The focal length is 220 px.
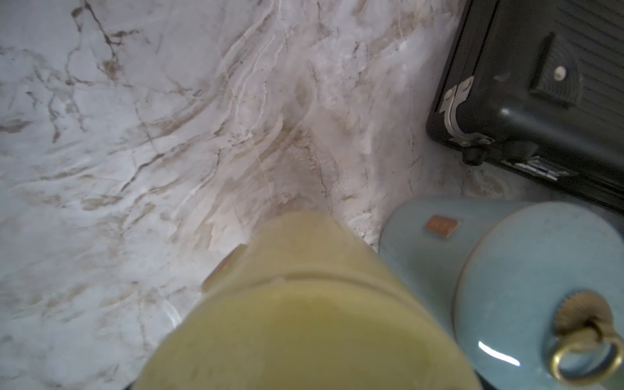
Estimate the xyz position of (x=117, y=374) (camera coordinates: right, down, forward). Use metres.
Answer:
(-0.144, 0.121, 0.165)

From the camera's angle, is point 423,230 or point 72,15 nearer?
point 423,230

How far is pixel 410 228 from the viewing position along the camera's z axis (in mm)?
137

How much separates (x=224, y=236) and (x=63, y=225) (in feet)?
0.365

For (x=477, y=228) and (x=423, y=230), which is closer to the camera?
(x=477, y=228)

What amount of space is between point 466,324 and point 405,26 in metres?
0.183

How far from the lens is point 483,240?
3.59 inches

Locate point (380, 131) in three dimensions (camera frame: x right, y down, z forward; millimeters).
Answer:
(55, -50, 165)

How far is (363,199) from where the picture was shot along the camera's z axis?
0.552 ft

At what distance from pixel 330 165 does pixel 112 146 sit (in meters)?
0.154

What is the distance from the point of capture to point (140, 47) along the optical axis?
0.492 feet

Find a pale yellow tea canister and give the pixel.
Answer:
[304, 320]

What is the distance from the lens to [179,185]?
158mm

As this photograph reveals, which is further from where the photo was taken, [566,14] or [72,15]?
[72,15]

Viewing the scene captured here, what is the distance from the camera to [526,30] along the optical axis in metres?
0.103

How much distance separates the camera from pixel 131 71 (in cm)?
15.1

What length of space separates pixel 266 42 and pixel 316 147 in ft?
0.253

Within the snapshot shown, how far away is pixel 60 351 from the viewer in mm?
161
